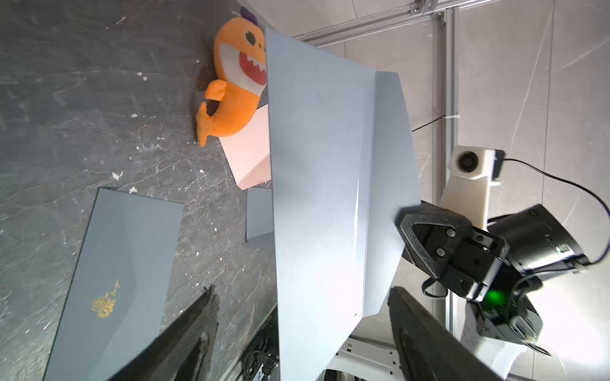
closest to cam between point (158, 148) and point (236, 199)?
Point (158, 148).

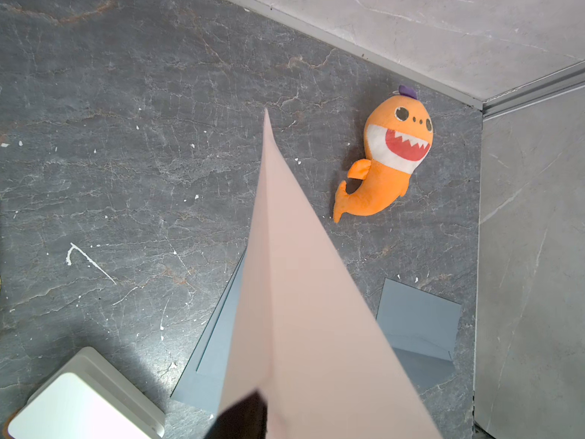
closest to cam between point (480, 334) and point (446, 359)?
Point (446, 359).

